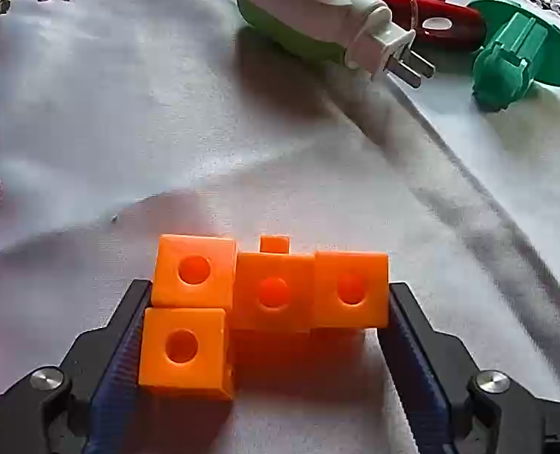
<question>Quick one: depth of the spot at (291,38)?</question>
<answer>7.1 in</answer>
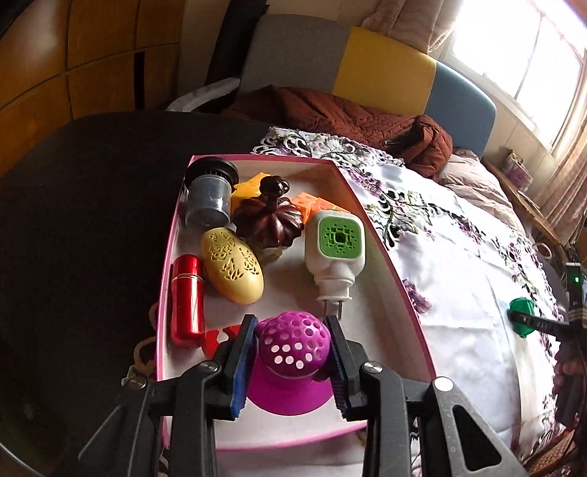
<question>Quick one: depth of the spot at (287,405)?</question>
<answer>3.9 in</answer>
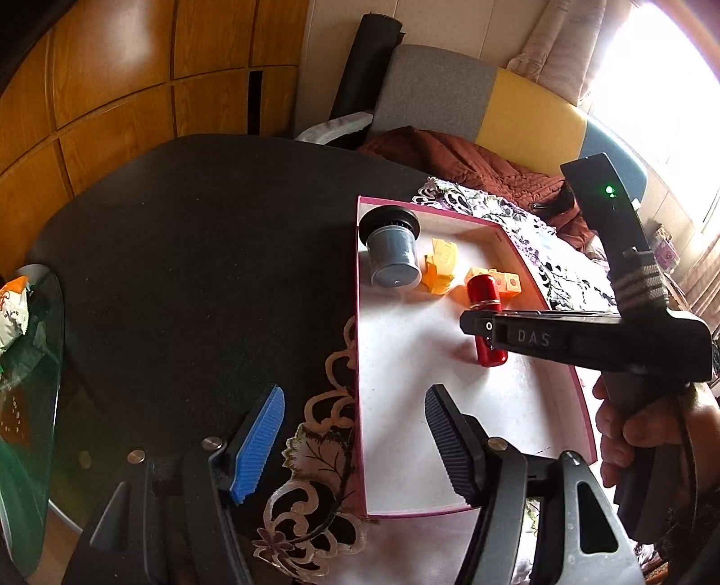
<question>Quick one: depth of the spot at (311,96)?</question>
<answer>42.2 in</answer>
